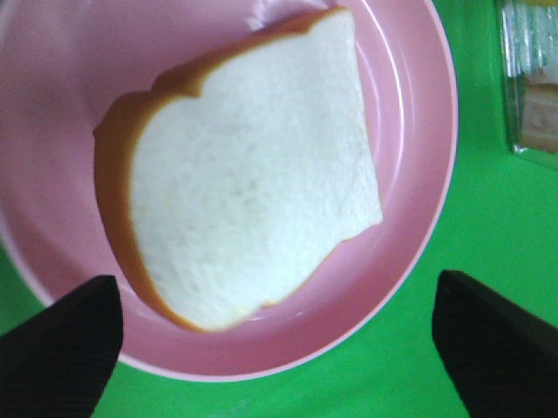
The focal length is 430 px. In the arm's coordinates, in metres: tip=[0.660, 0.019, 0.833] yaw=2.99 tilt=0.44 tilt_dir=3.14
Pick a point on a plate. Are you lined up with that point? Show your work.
Plate: at (74, 54)
Going straight down, the gripper lands at: (190, 203)
Gap right in the image ≈ -0.042 m
Gap up in the image ≈ 0.065 m
Image right, in the arm's axes = (cos(yaw), sin(yaw)) = (cos(2.99), sin(2.99)) = (-0.989, 0.151)
Image up, in the arm's axes = (-sin(yaw), cos(yaw)) = (-0.151, -0.989)
Move = gap right × image right + gap up × image up = -0.042 × (-0.989, 0.151) + 0.065 × (-0.151, -0.989) = (0.032, -0.071) m
New position = tip + move = (0.660, 0.019) + (0.032, -0.071) = (0.692, -0.052) m
Distance to move = √(0.032² + (-0.071)²) = 0.078 m
Lined up (within 0.02 m)? 0.078 ≥ 0.02, so no
